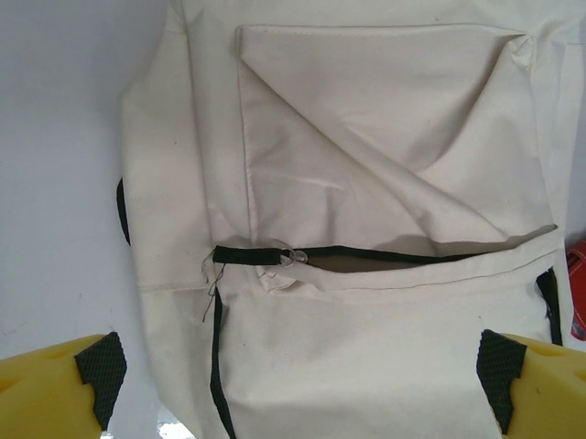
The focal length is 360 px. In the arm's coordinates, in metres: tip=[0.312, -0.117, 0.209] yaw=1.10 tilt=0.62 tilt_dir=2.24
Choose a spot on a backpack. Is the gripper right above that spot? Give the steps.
Backpack: pixel (366, 136)
Where the gripper would land: (235, 291)
Offset right in the picture ≈ 0.081 m
Offset up in the picture ≈ 0.101 m
Picture right, in the arm's axes = (cos(yaw), sin(yaw)) = (cos(1.10), sin(1.10)) = (0.454, 0.891)
Picture up, in the arm's axes = (-sin(yaw), cos(yaw)) = (-0.891, 0.454)
Move = offset right · picture right + offset up · picture up = 0.081 · (0.454, 0.891) + 0.101 · (-0.891, 0.454) = (-0.053, 0.118) m
New position = tip + move = (0.312, -0.117) + (-0.053, 0.118) = (0.259, 0.001) m
Distance to move = √((-0.053)² + 0.118²) = 0.129 m
Lined up (within 0.02 m)? 0.129 ≥ 0.02, so no
